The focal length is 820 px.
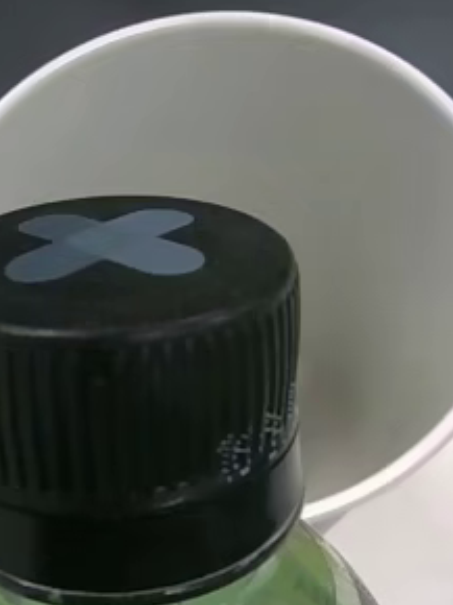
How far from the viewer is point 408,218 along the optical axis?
14.21 inches

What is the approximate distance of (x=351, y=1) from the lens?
1656 mm

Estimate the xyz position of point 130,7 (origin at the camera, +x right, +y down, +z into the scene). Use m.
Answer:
(-0.189, -0.563, 1.664)

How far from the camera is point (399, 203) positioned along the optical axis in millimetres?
363

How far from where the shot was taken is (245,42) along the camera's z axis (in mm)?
347

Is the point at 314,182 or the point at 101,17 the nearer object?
the point at 314,182

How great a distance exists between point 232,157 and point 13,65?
4.318ft

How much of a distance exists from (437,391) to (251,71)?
15.3cm

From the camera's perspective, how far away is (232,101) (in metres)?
0.372

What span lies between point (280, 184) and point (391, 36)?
130.8cm

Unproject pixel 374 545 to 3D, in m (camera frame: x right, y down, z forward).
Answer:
(0.085, 0.139, 0.462)

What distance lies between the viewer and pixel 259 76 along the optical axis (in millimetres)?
359

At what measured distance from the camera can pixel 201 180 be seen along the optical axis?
1.350 ft

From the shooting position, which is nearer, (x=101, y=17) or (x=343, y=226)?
(x=343, y=226)

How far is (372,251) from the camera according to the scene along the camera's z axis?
398mm

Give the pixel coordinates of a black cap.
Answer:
(111,316)

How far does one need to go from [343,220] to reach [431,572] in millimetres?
205

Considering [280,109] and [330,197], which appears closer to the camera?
[280,109]
